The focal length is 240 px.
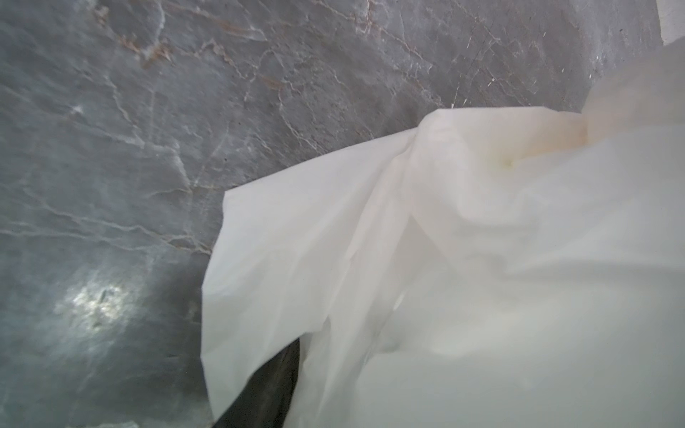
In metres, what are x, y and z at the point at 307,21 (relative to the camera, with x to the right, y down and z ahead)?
(-0.015, -0.073, 0.102)

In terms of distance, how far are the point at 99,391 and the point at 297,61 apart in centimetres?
13.0

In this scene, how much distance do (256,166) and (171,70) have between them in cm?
4.0

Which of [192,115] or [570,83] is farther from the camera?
[570,83]

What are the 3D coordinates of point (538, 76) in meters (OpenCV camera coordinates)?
(0.155, -0.094, 0.188)

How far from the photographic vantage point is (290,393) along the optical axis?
2.76 inches

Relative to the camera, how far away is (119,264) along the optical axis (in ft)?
0.26

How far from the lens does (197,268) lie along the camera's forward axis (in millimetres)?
89

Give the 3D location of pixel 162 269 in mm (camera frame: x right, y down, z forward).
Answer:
(-63, 21, 84)

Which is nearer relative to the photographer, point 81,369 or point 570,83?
point 81,369

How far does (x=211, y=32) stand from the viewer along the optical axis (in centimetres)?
8.7

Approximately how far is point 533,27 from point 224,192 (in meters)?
0.24

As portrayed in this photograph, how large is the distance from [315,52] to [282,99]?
0.03 meters

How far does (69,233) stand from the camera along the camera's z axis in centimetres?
7.2

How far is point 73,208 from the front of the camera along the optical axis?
2.86 inches

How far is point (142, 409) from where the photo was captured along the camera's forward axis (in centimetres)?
8.3

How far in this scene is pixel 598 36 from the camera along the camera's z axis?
23.5cm

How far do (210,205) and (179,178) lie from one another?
1.3 cm

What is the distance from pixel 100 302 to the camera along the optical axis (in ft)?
0.25

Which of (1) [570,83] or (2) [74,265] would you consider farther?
(1) [570,83]

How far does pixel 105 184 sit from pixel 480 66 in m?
0.20
